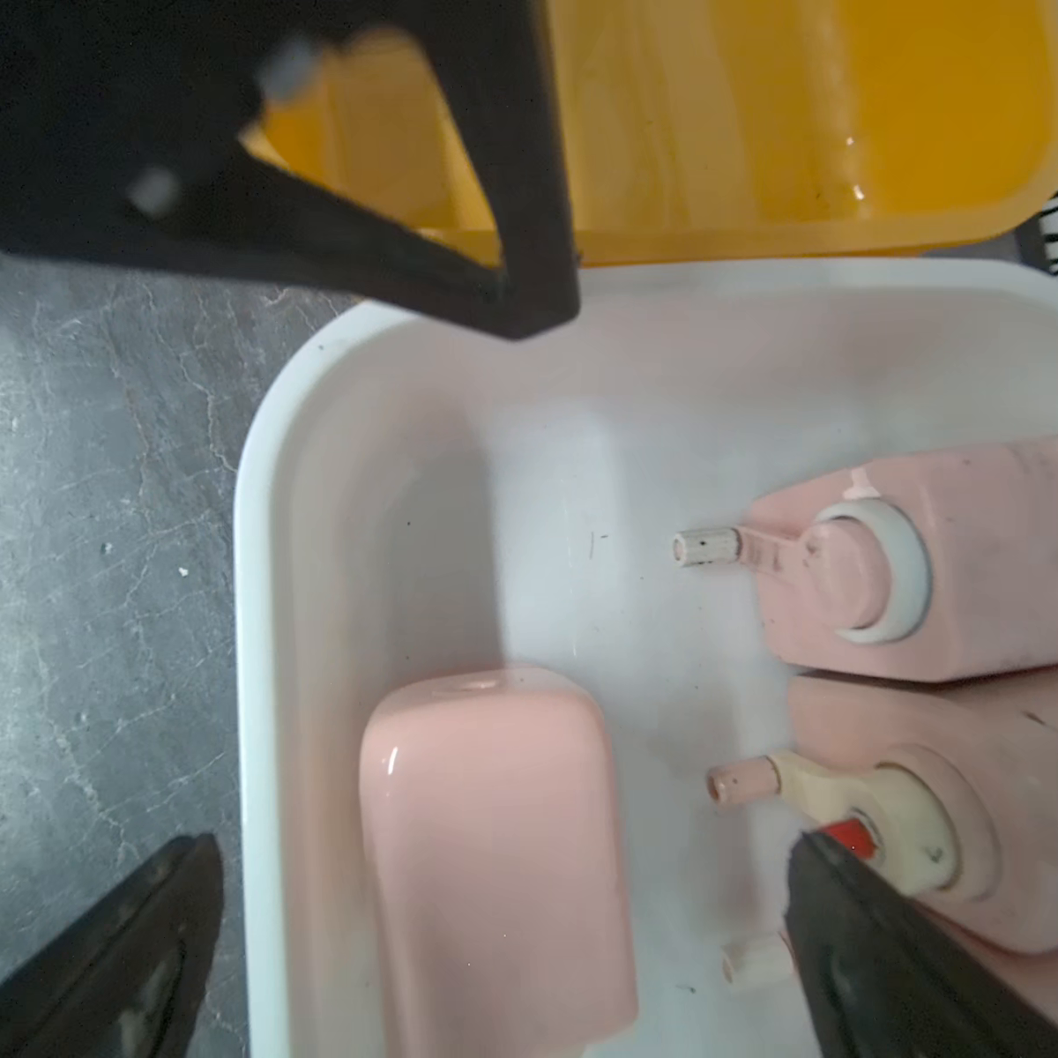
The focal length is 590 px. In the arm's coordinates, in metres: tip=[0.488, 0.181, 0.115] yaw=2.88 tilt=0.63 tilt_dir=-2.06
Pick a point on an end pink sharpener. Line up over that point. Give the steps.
End pink sharpener: pixel (488, 762)
Spot straight below the gripper: (486, 818)
Error right in the picture ≈ 0.000 m
Error up in the picture ≈ 0.010 m
Picture right, in the arm's axes = (cos(yaw), sin(yaw)) = (cos(2.88), sin(2.88)) = (-0.966, 0.259)
Picture up, in the arm's axes = (-sin(yaw), cos(yaw)) = (-0.259, -0.966)
Move = error right × picture right + error up × picture up = 0.000 × (-0.966, 0.259) + 0.010 × (-0.259, -0.966) = (-0.003, -0.010) m
Target = tip + move = (0.488, 0.181) + (-0.003, -0.010) = (0.485, 0.171) m
Distance to move = √((-0.003)² + (-0.010)²) = 0.010 m
Lined up already (within 0.02 m)? 0.010 < 0.02, so yes
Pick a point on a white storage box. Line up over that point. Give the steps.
White storage box: pixel (470, 482)
Spot straight below the gripper: (486, 818)
Error right in the picture ≈ 0.004 m
Error up in the picture ≈ 0.081 m
Picture right, in the arm's axes = (cos(yaw), sin(yaw)) = (cos(2.88), sin(2.88)) = (-0.966, 0.259)
Picture up, in the arm's axes = (-sin(yaw), cos(yaw)) = (-0.259, -0.966)
Move = error right × picture right + error up × picture up = 0.004 × (-0.966, 0.259) + 0.081 × (-0.259, -0.966) = (-0.025, -0.077) m
Target = tip + move = (0.488, 0.181) + (-0.025, -0.077) = (0.463, 0.104) m
Distance to move = √((-0.025)² + (-0.077)²) = 0.081 m
Lined up already (within 0.02 m)? 0.081 ≥ 0.02, so no
